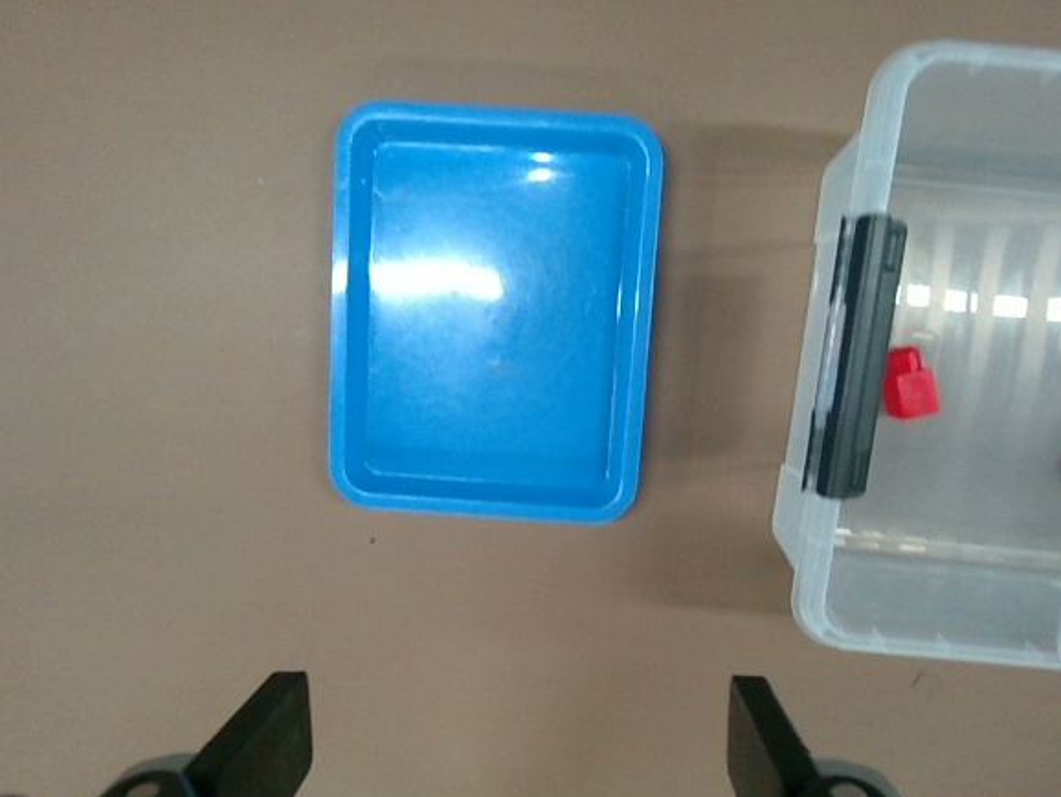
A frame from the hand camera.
Before the grasp: does the shallow blue tray fit within a 17 centimeters grip aperture? True or false? -> False
